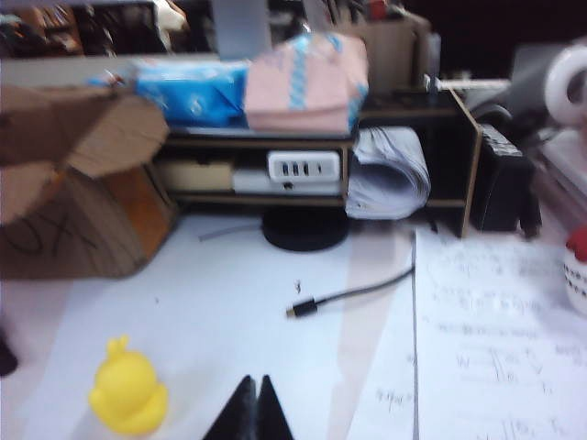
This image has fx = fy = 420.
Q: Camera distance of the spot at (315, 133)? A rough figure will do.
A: 17 inches.
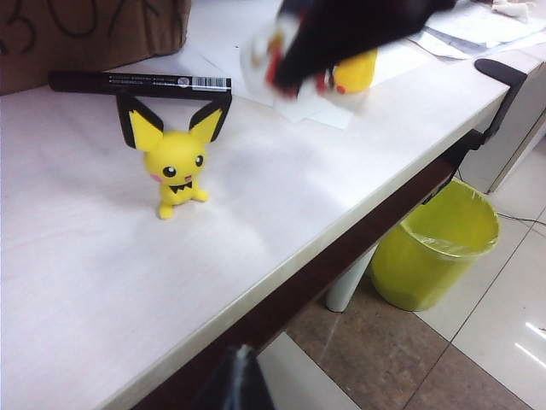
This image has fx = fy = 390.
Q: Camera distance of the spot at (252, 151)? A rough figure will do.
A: 11 inches.
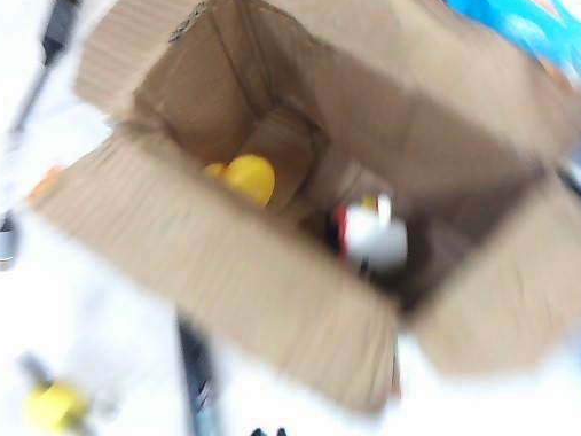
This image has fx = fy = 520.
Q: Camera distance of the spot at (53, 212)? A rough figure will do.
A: 11 inches.
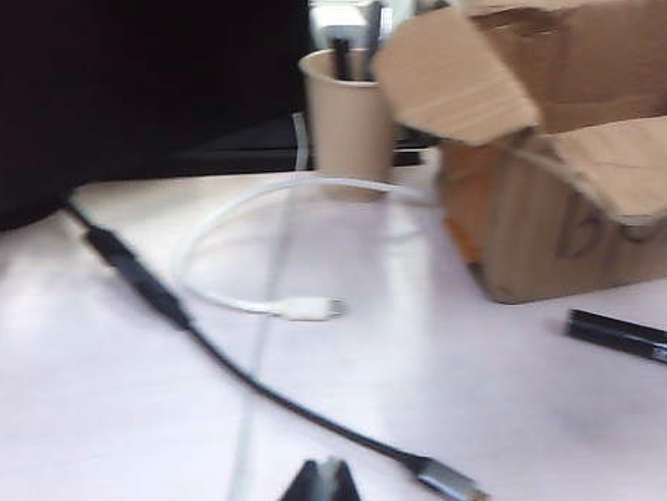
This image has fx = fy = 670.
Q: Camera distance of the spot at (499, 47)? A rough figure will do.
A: 14 inches.
